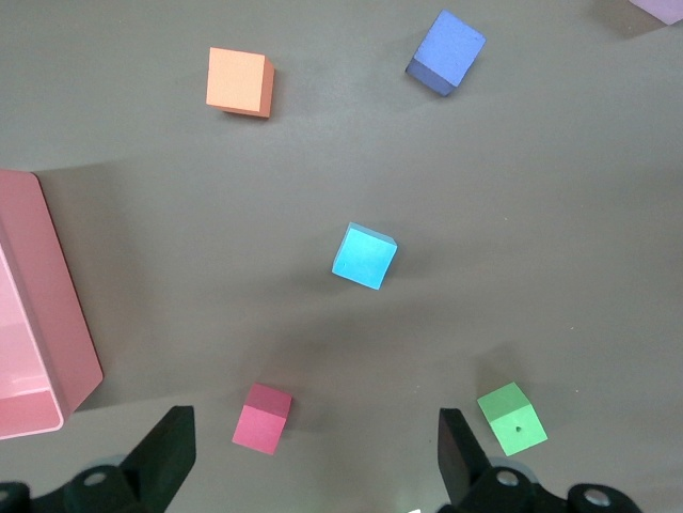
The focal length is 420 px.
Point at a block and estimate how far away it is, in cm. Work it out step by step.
Pixel: (451, 45)
Edges: (423, 40), (468, 68)
Size in pixels = √((468 - 423)² + (68 - 40)²) = 53 px
Physical size ≈ 5.7 cm
Distance from the camera = focal length · physical size / size in pixels = 420 · 5.7 / 53 = 45.2 cm
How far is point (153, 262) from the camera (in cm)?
56.0
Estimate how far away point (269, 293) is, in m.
0.569
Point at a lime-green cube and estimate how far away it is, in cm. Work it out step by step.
Pixel: (510, 416)
Edges: (492, 429), (532, 408)
Size in pixels = √((532 - 492)² + (429 - 408)²) = 45 px
Physical size ≈ 5.9 cm
Distance from the camera = focal length · physical size / size in pixels = 420 · 5.9 / 45 = 55.1 cm
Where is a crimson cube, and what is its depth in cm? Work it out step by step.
Pixel: (267, 406)
Edges: (241, 411), (283, 425)
Size in pixels = √((283 - 241)² + (425 - 411)²) = 44 px
Physical size ≈ 5.8 cm
Distance from the camera = focal length · physical size / size in pixels = 420 · 5.8 / 44 = 55.4 cm
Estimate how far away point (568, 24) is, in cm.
49.5
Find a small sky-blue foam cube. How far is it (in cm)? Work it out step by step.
Pixel: (366, 251)
Edges: (354, 282), (375, 231)
Size in pixels = √((375 - 354)² + (282 - 231)²) = 55 px
Physical size ≈ 6.6 cm
Distance from the camera = focal length · physical size / size in pixels = 420 · 6.6 / 55 = 50.4 cm
